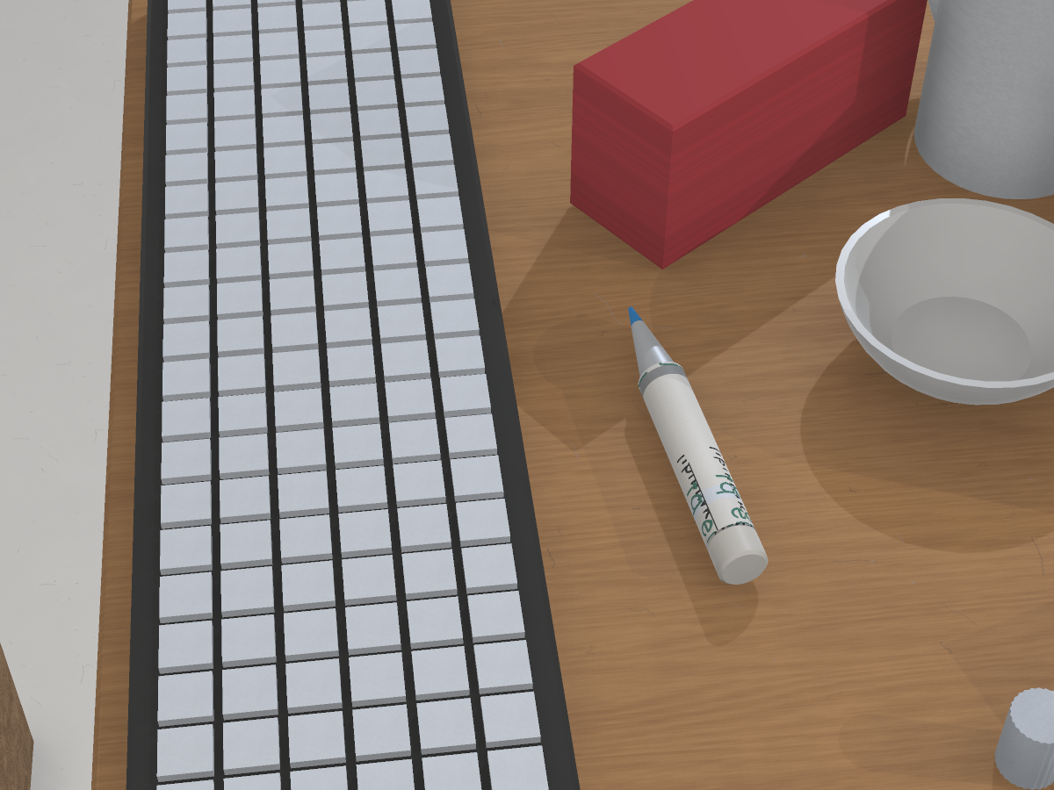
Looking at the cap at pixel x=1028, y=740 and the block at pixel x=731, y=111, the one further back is the block.
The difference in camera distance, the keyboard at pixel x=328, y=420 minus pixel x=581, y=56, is -16.6 centimeters.
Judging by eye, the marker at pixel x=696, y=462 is 62.4 centimeters from the camera.
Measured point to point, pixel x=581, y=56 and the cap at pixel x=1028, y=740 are 38.0 centimeters apart.
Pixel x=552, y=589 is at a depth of 60.8 centimeters.
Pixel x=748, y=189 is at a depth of 72.1 centimeters.
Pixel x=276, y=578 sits 59.3 centimeters from the camera.
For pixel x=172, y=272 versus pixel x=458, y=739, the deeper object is pixel x=172, y=272.
